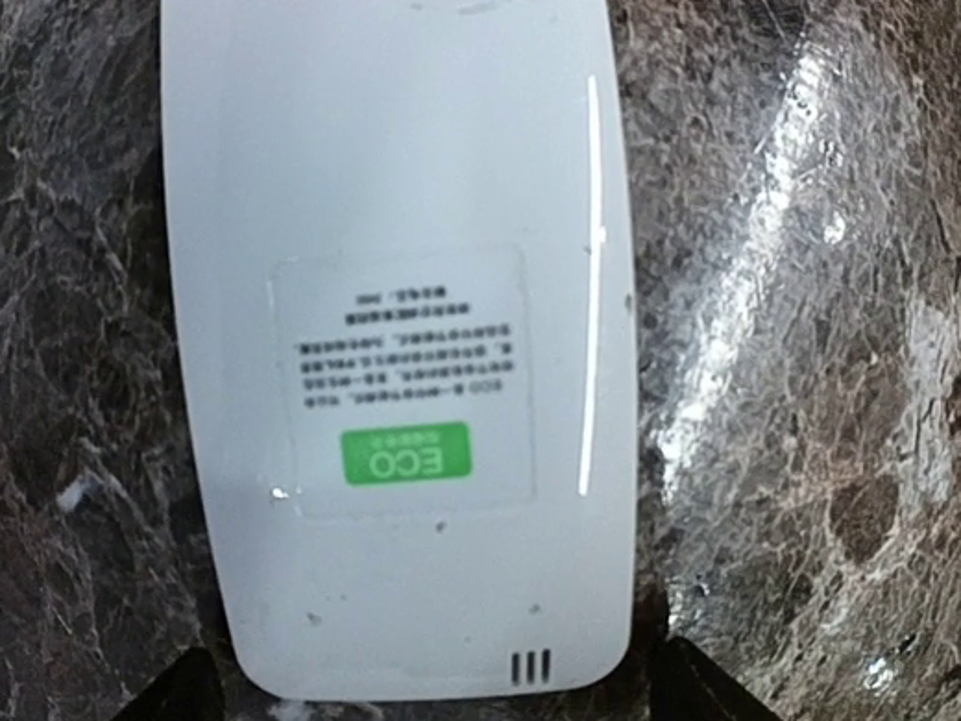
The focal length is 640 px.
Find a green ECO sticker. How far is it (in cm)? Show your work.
Pixel: (422, 453)
Edges: (345, 459), (470, 449)
Span in pixels = √((470 - 345)² + (459 - 449)²) = 125 px
Physical span ≈ 1.5 cm
Depth = focal length · physical span / span in pixels = 640 · 1.5 / 125 = 7.7 cm
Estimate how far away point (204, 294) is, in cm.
7.3
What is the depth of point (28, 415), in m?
0.09
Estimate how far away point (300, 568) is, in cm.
7.5
